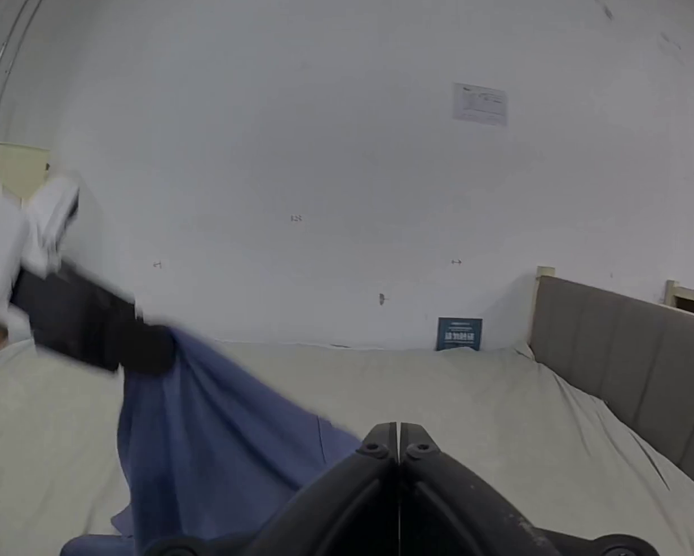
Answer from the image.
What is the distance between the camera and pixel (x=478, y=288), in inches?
45.5 inches
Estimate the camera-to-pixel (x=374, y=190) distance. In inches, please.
45.6 inches
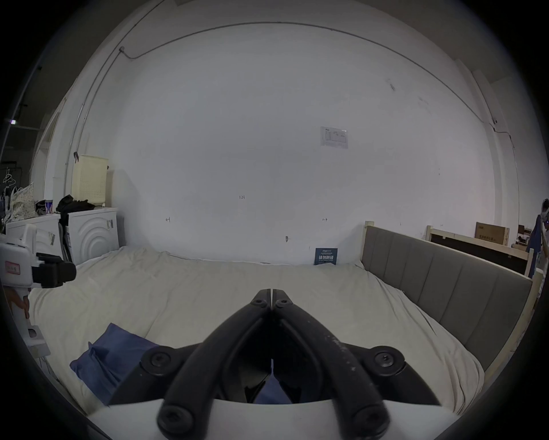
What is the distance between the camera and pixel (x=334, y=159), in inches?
44.2 inches
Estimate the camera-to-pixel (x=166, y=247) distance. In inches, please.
47.1 inches
